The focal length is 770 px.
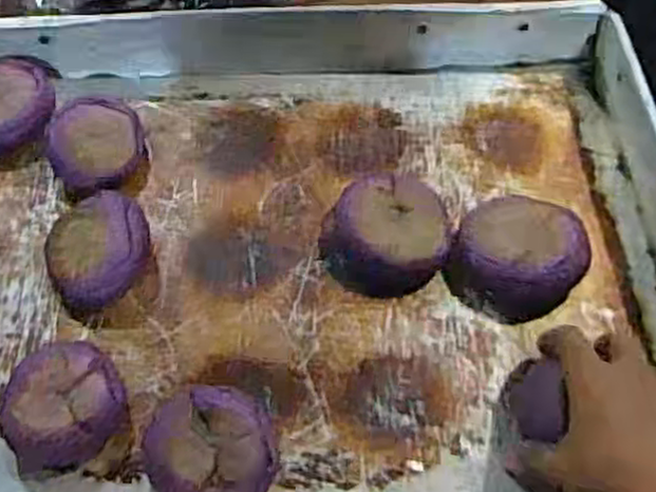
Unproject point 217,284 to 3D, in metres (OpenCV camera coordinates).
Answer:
(-0.083, 0.028, 0.571)

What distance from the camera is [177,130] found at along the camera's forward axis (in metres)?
0.644

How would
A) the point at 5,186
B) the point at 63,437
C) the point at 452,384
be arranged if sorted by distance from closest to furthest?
the point at 63,437 → the point at 452,384 → the point at 5,186

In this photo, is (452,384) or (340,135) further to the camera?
(340,135)

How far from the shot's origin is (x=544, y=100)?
0.672 metres

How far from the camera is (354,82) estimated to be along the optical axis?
67.6 centimetres

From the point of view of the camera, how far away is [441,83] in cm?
68.0

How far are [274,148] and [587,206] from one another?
0.241 m

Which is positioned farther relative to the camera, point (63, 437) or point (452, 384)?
point (452, 384)

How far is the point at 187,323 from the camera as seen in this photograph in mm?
554

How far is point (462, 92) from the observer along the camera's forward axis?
676 millimetres

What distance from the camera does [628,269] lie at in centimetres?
59.1

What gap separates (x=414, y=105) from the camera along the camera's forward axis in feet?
2.188

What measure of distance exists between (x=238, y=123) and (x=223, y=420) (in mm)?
270

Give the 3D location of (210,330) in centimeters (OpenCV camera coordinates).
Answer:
(-8.5, 6.0, 55.3)

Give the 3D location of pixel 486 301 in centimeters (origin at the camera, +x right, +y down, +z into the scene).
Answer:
(10.5, 3.6, 56.7)

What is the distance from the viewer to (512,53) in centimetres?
67.6

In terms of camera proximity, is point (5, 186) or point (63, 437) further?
point (5, 186)

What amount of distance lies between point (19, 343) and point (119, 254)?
9.7 cm

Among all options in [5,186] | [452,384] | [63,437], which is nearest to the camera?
[63,437]

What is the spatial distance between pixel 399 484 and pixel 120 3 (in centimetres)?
76.5

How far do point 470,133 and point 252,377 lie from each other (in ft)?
0.900

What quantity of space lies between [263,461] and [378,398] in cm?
9.3
